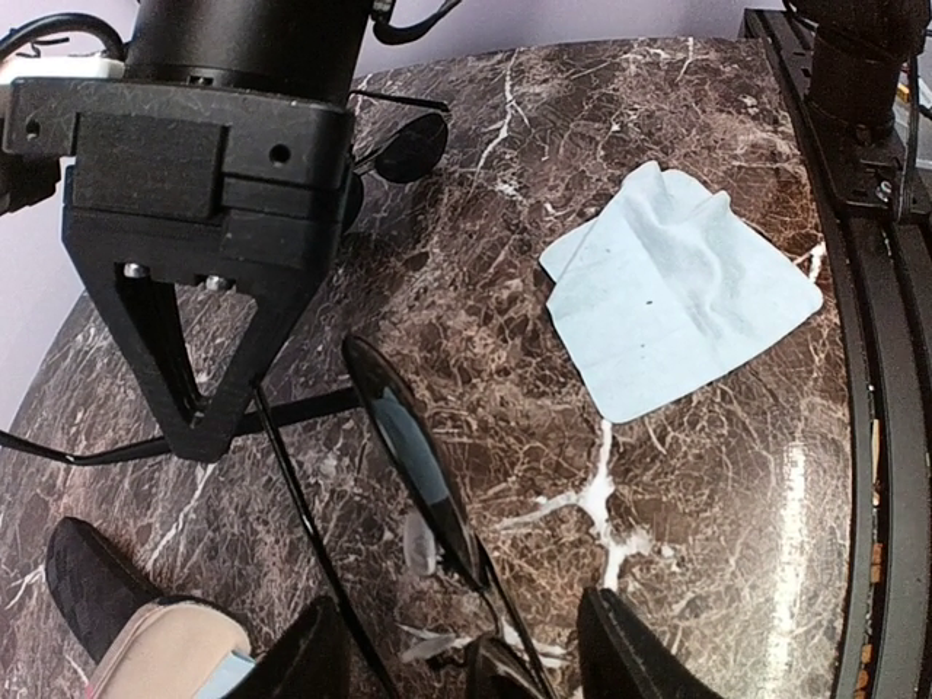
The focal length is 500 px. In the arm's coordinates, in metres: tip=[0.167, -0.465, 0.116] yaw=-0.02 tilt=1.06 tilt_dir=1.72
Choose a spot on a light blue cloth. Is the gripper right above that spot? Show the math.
Light blue cloth: at (672, 294)
Where the gripper would land: (543, 632)
Offset right in the picture ≈ 0.081 m
Offset up in the picture ≈ 0.145 m
Picture right, in the arm's axes = (cos(yaw), sin(yaw)) = (cos(-0.02), sin(-0.02)) = (1.000, -0.020)
Picture up, in the arm's axes = (-sin(yaw), cos(yaw)) = (0.020, 1.000)
Move = offset right * picture right + offset up * picture up = 0.081 * (1.000, -0.020) + 0.145 * (0.020, 1.000) = (0.084, 0.143) m
New position = tip + move = (0.167, -0.465) + (0.084, 0.143) = (0.251, -0.322) m
Distance to move = sqrt(0.084^2 + 0.143^2) = 0.166 m
Lined up (within 0.02 m)? 0.166 >= 0.02, so no
